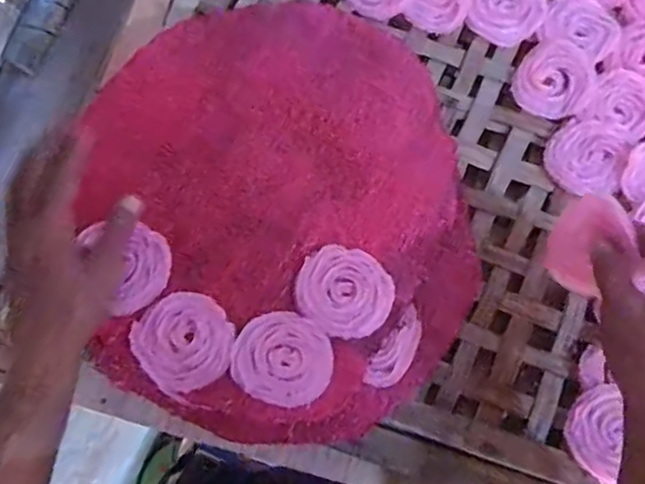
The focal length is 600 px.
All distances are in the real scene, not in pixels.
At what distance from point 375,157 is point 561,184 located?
0.166 meters

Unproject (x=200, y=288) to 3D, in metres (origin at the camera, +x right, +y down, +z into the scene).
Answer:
(-0.098, 0.037, 0.484)

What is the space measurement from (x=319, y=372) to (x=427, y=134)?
223 mm

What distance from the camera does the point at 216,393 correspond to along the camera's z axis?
460mm

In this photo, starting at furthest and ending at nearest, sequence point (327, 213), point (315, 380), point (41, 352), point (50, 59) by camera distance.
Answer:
1. point (50, 59)
2. point (327, 213)
3. point (315, 380)
4. point (41, 352)

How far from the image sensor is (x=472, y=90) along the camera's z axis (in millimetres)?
545

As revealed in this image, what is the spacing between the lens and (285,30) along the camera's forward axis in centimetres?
54.7

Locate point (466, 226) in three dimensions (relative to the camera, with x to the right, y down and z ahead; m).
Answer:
(0.123, -0.013, 0.513)

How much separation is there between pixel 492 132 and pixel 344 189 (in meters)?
0.149

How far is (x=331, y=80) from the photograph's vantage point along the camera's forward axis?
0.531 metres

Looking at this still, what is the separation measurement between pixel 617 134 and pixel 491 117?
10.9 cm

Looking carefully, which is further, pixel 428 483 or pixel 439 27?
pixel 439 27

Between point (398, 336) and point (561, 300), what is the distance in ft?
0.466

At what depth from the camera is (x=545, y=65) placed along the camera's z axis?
1.789ft

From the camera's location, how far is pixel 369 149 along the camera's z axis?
51.7cm

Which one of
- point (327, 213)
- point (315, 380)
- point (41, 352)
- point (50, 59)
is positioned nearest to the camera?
point (41, 352)

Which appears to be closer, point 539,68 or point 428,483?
point 428,483

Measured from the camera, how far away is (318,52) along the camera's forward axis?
1.776 ft

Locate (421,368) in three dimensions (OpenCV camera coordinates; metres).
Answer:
(0.079, 0.101, 0.479)

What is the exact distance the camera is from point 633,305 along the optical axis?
1.283 ft

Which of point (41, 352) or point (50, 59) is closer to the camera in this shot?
point (41, 352)

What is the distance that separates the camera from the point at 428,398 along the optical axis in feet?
1.556

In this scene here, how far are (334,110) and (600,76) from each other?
0.797 feet
